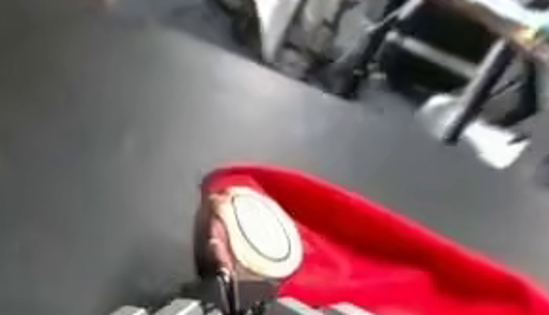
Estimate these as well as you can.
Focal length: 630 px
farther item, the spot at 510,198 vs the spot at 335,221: The spot at 510,198
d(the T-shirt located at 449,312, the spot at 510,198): 30cm
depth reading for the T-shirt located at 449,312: 32cm
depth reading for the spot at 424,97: 405cm
